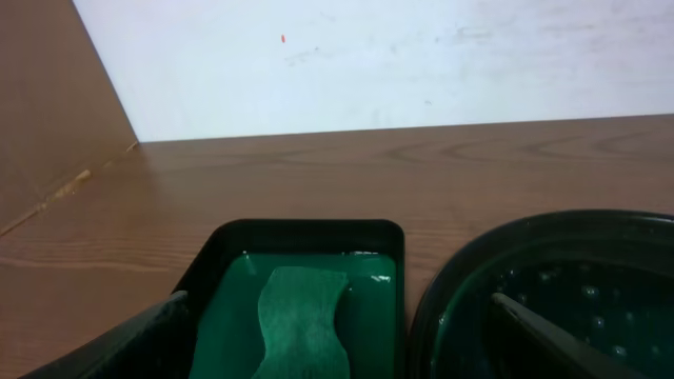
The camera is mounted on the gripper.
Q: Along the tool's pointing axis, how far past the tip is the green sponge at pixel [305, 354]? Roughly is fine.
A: 9 centimeters
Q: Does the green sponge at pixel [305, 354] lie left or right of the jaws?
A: left
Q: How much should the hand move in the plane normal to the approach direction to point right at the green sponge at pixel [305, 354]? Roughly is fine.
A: 2 centimeters to the left, 13 centimeters down
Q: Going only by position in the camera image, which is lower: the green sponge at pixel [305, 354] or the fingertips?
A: the green sponge at pixel [305, 354]
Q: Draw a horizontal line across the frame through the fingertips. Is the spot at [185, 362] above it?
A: no
